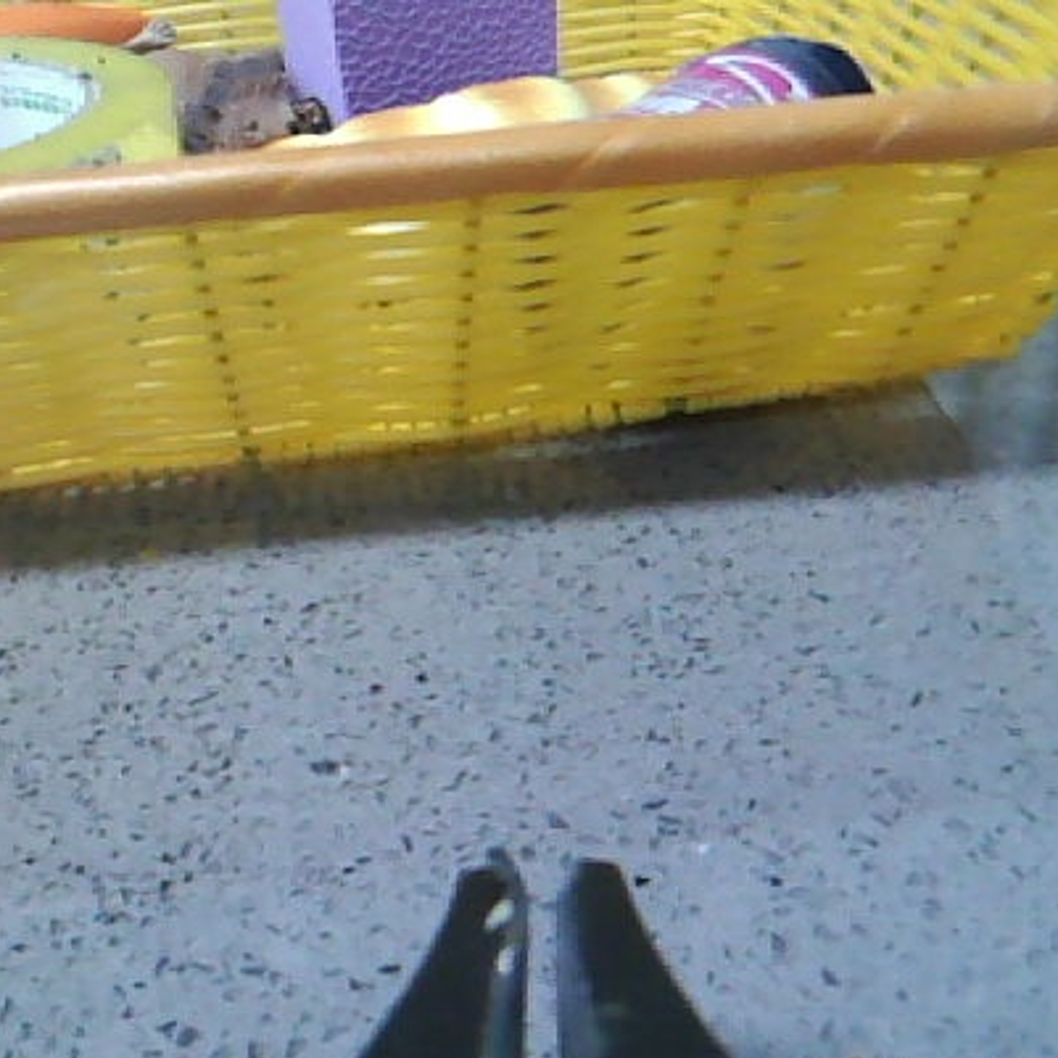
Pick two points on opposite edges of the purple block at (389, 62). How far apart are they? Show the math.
Actual size ≈ 7.4 cm
Opposite edges: (288, 62), (555, 62)
Size in the image = 555 − 288 = 267 px
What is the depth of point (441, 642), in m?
0.214
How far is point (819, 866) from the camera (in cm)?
17.4
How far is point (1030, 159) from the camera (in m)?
0.200
